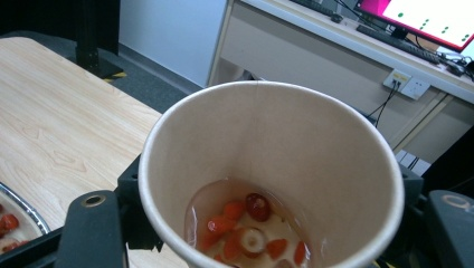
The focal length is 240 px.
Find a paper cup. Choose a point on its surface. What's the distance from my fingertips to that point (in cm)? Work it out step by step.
Where the fingertips would meet: pixel (255, 148), depth ~ 11.2 cm
Paper cup: pixel (268, 168), depth ~ 12.7 cm
Ahead = object depth - fingertip depth = 12.7 - 11.2 = 1.5 cm
Right of the fingertips ~ 0.8 cm
Down from the fingertips ~ 1.1 cm
Total distance = sqrt(ahead**2 + right**2 + down**2) = sqrt(1.5**2 + 0.8**2 + 1.1**2) = 2.0 cm
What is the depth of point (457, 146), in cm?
93.2
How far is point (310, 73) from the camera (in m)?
1.338
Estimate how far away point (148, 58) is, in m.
1.761
